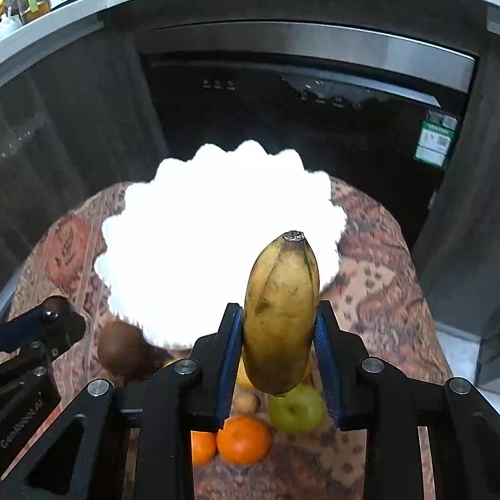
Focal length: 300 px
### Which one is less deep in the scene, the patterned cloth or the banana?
the banana

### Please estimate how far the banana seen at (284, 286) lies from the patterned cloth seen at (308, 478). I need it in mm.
235 mm

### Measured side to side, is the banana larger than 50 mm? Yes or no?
no

